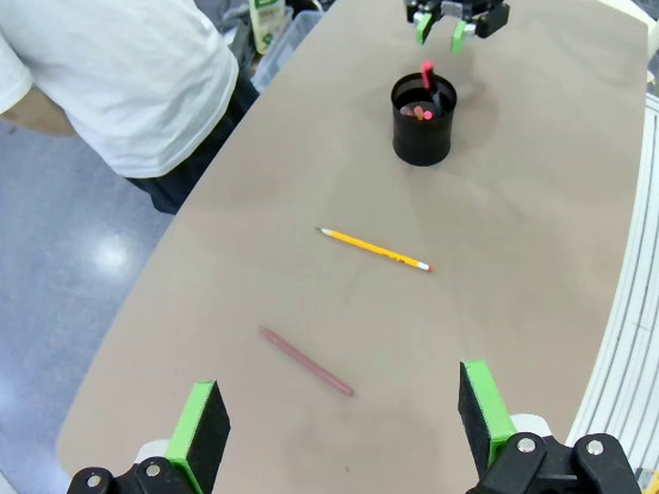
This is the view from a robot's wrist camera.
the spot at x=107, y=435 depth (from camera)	504mm.
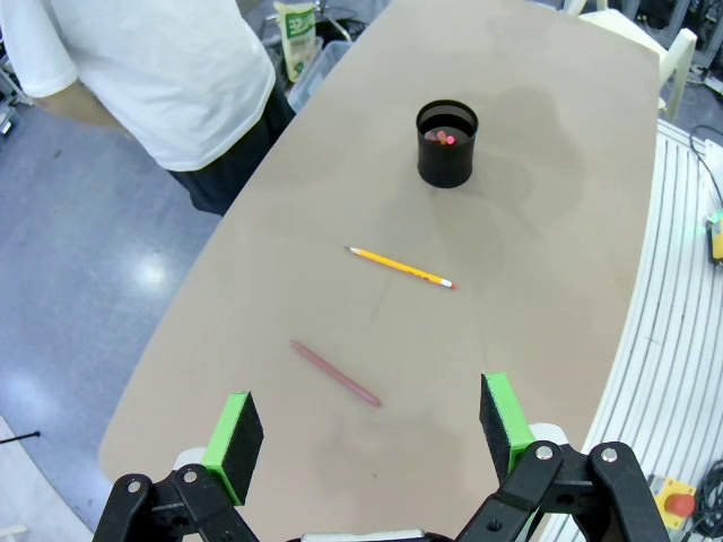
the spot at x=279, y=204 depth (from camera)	612mm.
